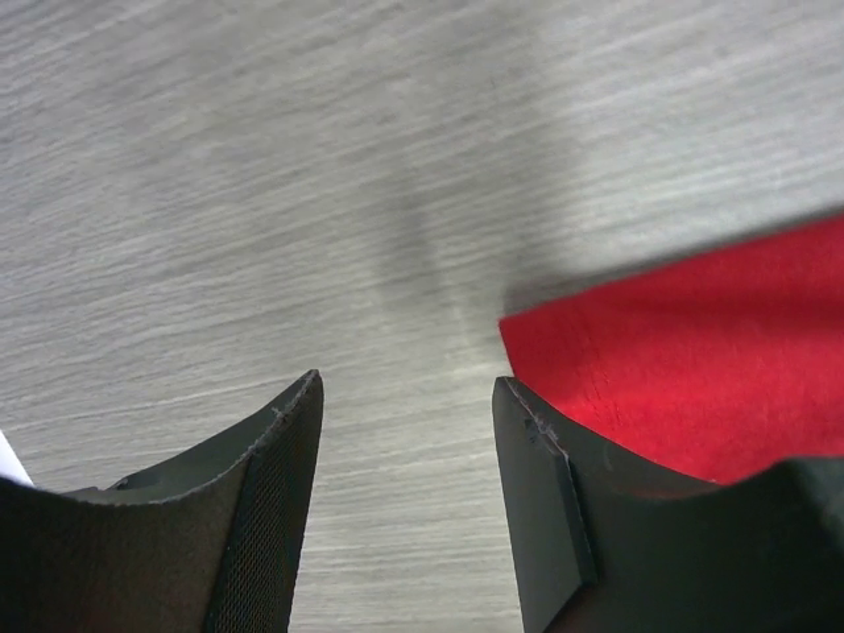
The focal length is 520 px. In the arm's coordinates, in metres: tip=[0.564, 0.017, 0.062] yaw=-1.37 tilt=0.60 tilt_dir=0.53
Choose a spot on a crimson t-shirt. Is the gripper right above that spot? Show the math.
Crimson t-shirt: at (686, 356)
Going straight down, the gripper lands at: (436, 336)
Error right in the image ≈ 0.084 m
Error up in the image ≈ 0.001 m
Image right, in the arm's axes = (cos(yaw), sin(yaw)) = (cos(-1.37), sin(-1.37)) = (0.199, -0.980)
Image up, in the arm's axes = (-sin(yaw), cos(yaw)) = (0.980, 0.199)
Move = error right * image right + error up * image up = 0.084 * (0.199, -0.980) + 0.001 * (0.980, 0.199) = (0.018, -0.082) m
Target = tip + move = (0.564, 0.017) + (0.018, -0.082) = (0.582, -0.065) m
Length of the move = sqrt(0.018^2 + (-0.082)^2) = 0.084 m
Lined up (within 0.02 m)? 0.084 >= 0.02, so no
